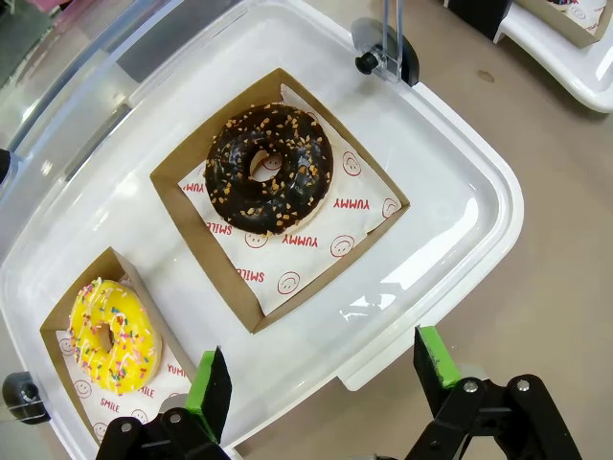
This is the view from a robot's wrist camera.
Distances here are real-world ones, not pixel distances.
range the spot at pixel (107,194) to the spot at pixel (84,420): 8in
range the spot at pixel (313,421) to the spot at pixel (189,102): 11in
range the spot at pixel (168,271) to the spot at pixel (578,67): 16in
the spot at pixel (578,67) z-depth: 9in
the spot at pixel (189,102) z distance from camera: 11in
